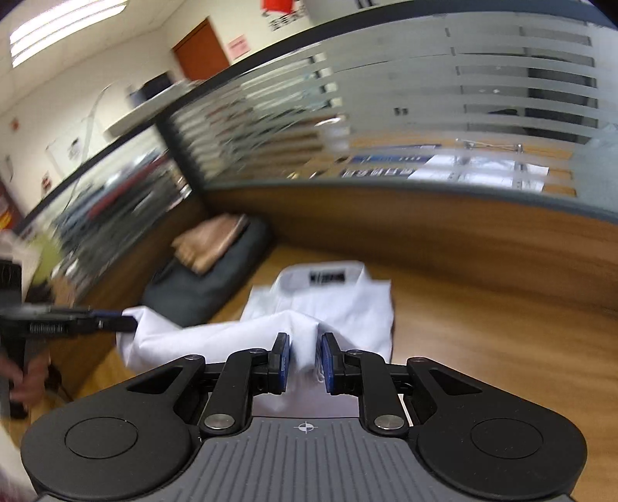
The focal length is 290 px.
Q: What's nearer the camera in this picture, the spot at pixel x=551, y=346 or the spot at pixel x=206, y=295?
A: spot at pixel x=551, y=346
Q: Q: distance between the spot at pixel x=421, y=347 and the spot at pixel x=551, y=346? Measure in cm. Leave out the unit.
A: 15.3
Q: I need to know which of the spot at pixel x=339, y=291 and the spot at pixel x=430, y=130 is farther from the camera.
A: spot at pixel x=339, y=291
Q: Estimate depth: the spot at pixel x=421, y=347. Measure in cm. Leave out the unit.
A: 28.9
